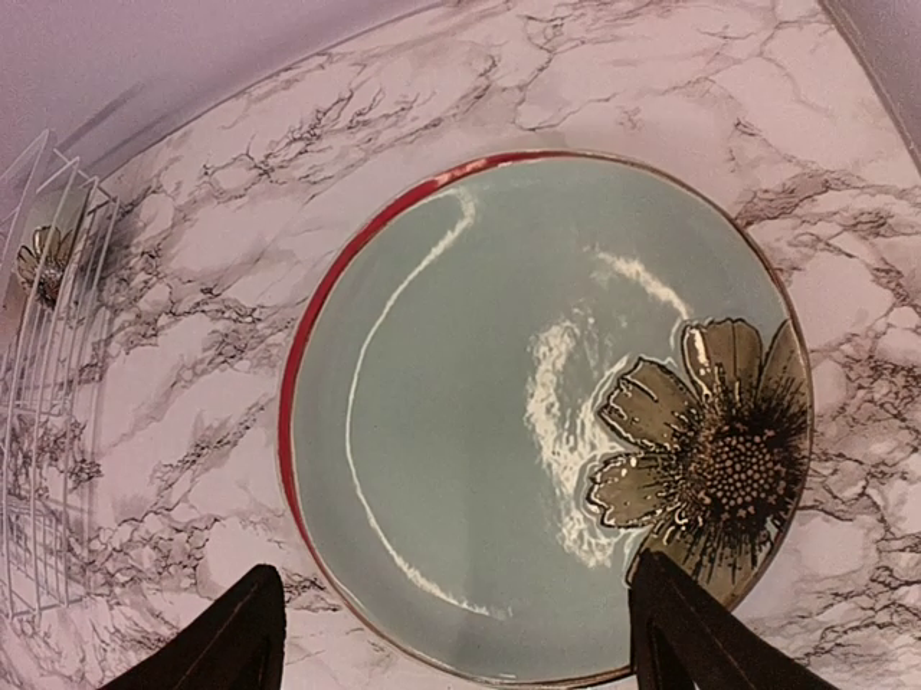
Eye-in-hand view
Query: Along the tool's pointing axis, how far past the tip is the cream dark-rimmed plate located at [549, 374]? Round it. Reply in plain English.
Result: In the gripper's forward direction, the gap from the tips to the cream dark-rimmed plate located at [549, 374] measures 4 in.
Query: which way to nudge the arm for the cream dark-rimmed plate located at [549, 374], left or right
Reply in plain English.
Result: Aligning the TCP with the cream dark-rimmed plate located at [549, 374] requires a shift to the right.
